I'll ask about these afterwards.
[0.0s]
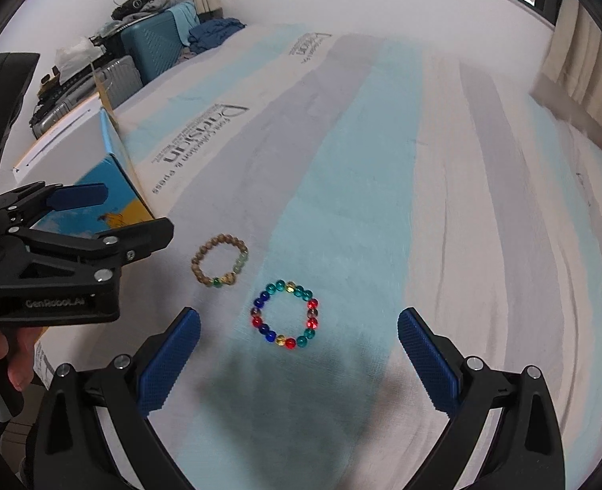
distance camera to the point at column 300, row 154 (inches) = 13.4
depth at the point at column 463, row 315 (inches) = 8.2
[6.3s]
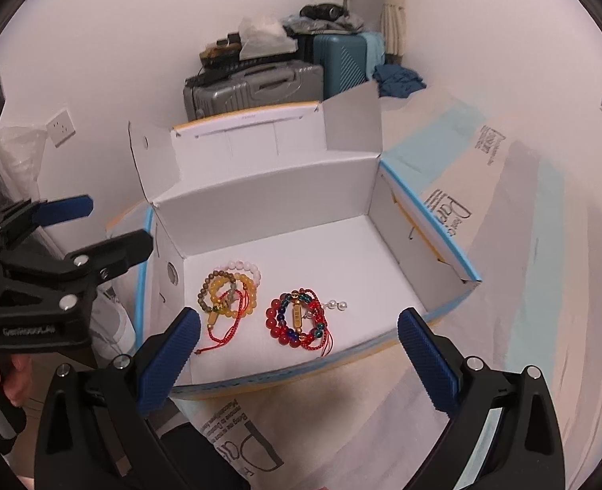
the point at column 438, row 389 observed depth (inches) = 2.6
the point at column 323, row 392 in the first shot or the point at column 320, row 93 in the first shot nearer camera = point at column 323, row 392 in the first shot
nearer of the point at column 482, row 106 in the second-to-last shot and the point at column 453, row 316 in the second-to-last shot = point at column 453, row 316 in the second-to-last shot
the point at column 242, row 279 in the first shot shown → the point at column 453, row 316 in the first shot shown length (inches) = 8.8
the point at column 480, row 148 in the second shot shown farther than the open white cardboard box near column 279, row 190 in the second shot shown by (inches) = 11.4
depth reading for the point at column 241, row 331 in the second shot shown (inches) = 11.6
